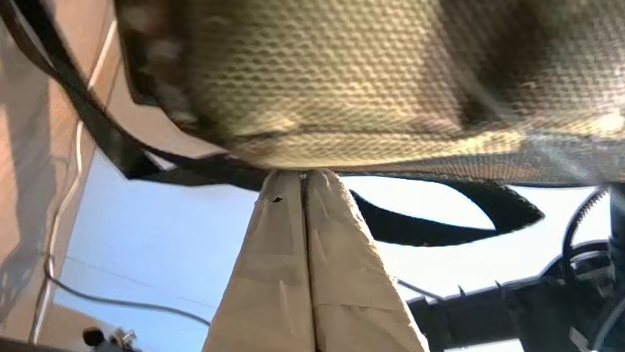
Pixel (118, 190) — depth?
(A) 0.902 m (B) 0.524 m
(A) 0.902 m
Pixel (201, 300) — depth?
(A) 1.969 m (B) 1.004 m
(B) 1.004 m
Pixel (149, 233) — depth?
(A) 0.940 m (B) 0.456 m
(A) 0.940 m
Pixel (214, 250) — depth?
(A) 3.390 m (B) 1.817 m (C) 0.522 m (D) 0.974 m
(D) 0.974 m
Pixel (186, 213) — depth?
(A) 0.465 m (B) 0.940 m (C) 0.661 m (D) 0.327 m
(B) 0.940 m
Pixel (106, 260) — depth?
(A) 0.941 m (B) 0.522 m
(A) 0.941 m
